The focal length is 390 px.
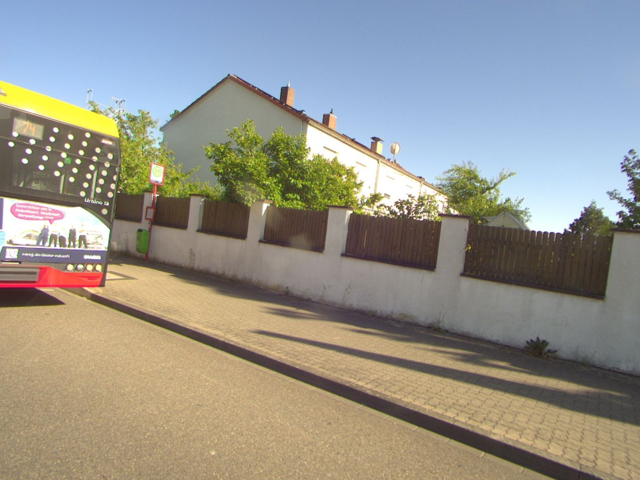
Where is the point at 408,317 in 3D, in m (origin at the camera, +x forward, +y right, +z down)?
(7.54, 1.72, 1.44)

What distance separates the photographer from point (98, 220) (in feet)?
20.8

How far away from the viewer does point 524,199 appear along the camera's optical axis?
1582 centimetres

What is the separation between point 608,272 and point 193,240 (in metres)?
10.2

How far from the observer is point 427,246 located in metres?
7.50

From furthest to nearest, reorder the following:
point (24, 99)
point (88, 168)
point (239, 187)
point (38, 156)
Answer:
point (239, 187) > point (38, 156) > point (88, 168) > point (24, 99)

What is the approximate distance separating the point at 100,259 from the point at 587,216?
22957mm

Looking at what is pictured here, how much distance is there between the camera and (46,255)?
576 cm

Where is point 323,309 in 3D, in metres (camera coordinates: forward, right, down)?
(8.41, 0.09, 1.43)

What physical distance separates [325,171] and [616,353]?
8022 mm

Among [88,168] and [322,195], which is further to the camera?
[322,195]

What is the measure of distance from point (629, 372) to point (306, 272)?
6197 millimetres

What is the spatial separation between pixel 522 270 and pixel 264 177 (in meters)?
6.42

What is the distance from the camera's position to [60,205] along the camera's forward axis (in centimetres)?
591

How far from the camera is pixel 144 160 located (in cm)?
1530

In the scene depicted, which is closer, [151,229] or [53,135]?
[53,135]

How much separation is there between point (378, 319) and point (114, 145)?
5437 millimetres

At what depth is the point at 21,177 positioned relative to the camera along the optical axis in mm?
9078

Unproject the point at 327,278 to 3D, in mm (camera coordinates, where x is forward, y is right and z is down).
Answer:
(8793, 182, 828)

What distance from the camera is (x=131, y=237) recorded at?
1387 centimetres

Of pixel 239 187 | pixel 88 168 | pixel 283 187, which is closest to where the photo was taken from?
pixel 88 168

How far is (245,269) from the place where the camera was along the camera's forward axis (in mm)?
10460

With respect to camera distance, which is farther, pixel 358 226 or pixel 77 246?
pixel 358 226
